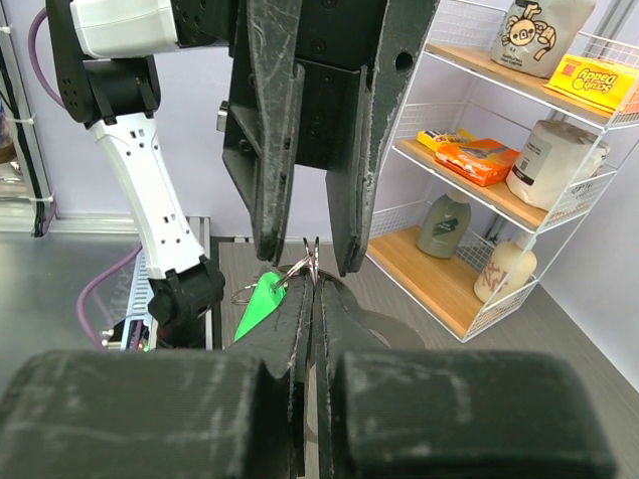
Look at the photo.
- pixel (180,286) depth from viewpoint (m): 0.481
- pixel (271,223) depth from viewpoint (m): 0.129
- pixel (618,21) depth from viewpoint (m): 0.705
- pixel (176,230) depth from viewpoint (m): 0.486
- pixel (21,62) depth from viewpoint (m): 0.580
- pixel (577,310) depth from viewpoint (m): 0.813
